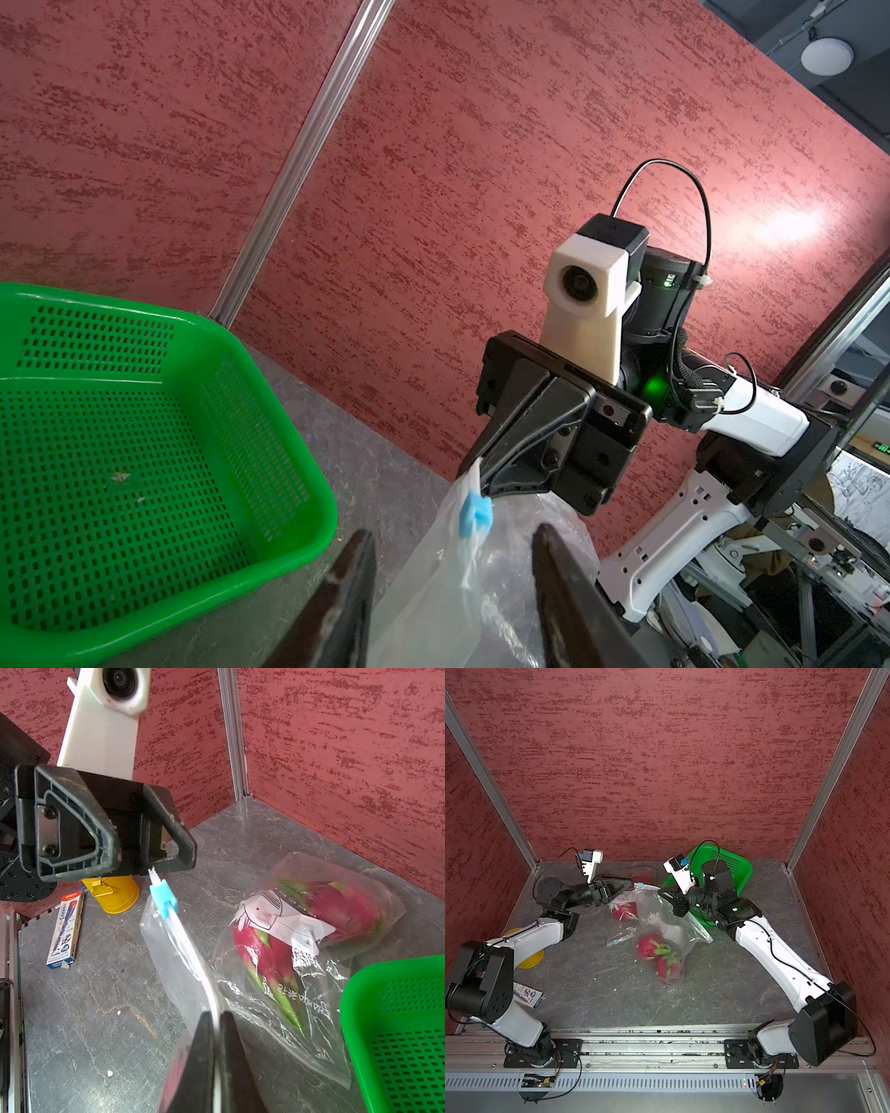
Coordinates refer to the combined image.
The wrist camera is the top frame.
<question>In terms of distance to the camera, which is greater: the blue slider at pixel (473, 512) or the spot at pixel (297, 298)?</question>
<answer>the spot at pixel (297, 298)</answer>
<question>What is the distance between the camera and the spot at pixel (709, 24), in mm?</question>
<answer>approximately 638 millimetres</answer>
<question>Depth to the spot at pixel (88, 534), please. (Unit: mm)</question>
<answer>approximately 343 millimetres</answer>
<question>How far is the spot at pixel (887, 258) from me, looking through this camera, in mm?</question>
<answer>approximately 669 millimetres</answer>
